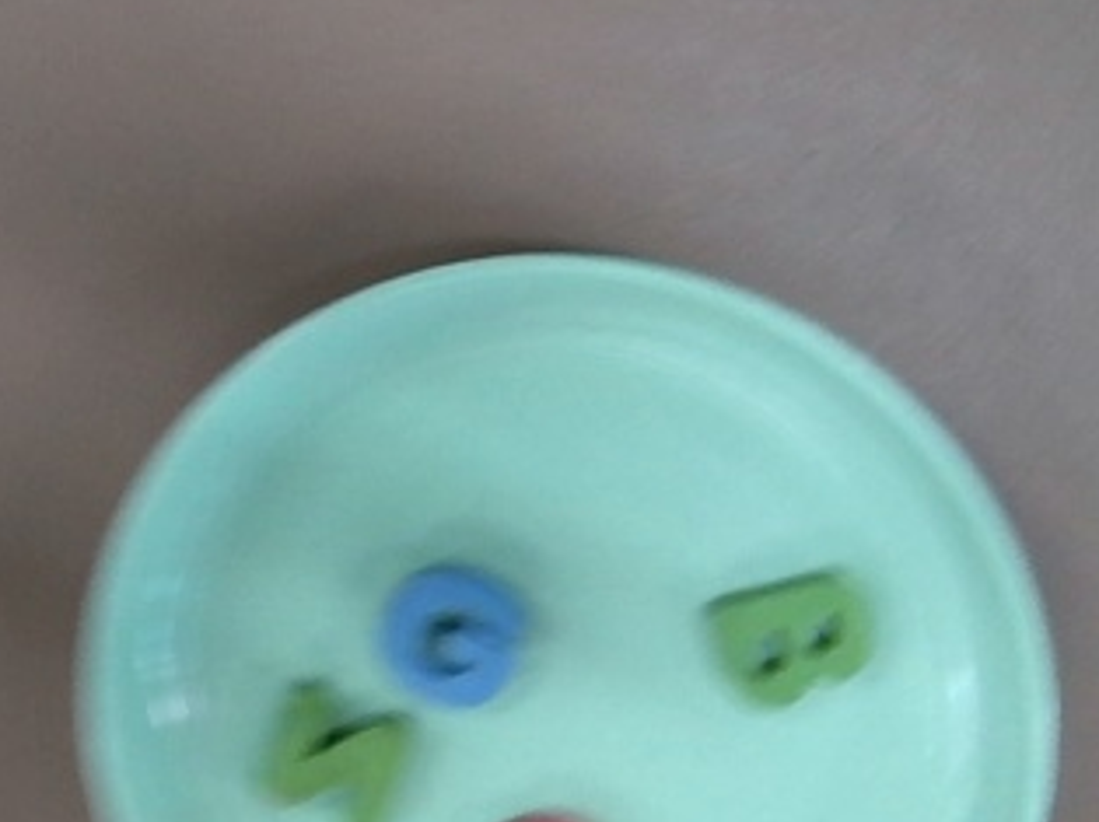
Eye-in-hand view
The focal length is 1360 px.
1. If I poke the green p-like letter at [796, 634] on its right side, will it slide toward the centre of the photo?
yes
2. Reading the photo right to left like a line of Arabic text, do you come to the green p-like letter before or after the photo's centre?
before
